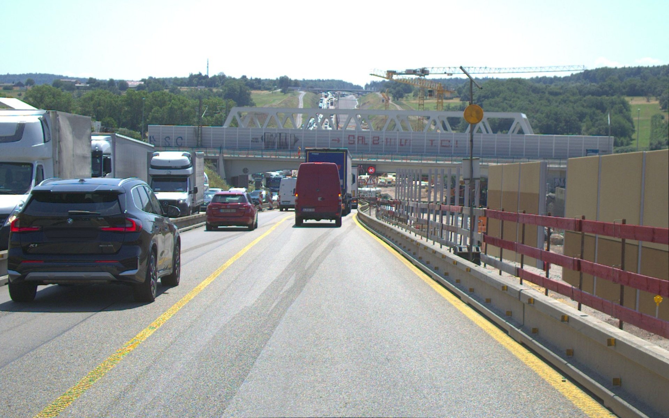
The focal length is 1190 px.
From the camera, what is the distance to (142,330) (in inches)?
494

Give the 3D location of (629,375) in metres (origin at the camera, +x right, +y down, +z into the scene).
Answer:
(2.04, 1.17, 8.21)

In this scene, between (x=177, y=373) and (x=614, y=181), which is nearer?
(x=177, y=373)

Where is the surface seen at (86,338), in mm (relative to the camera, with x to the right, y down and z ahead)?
(-2425, 1312, 11795)

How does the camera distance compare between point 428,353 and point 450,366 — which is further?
point 428,353

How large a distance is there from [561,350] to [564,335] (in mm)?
142

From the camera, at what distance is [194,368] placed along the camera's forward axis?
9935 mm

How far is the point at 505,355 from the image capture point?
11.0 metres

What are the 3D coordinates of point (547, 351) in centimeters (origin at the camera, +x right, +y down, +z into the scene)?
(193, 131, 1068)

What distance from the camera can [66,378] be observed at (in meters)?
9.38

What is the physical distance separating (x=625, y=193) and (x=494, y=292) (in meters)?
20.9

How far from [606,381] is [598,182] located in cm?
3004

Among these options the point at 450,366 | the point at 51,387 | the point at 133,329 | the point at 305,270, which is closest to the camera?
the point at 51,387

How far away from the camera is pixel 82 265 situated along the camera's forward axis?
553 inches

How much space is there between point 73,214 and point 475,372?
6127mm

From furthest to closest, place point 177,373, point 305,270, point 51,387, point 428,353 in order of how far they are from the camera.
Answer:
point 305,270
point 428,353
point 177,373
point 51,387

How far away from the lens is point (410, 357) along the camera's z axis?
10781 millimetres

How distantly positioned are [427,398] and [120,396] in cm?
221

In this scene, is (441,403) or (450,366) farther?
(450,366)

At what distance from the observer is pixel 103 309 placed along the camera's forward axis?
1474cm

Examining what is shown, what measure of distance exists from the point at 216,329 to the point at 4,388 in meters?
4.00

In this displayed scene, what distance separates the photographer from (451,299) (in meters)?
16.4

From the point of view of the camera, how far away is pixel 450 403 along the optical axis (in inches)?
333
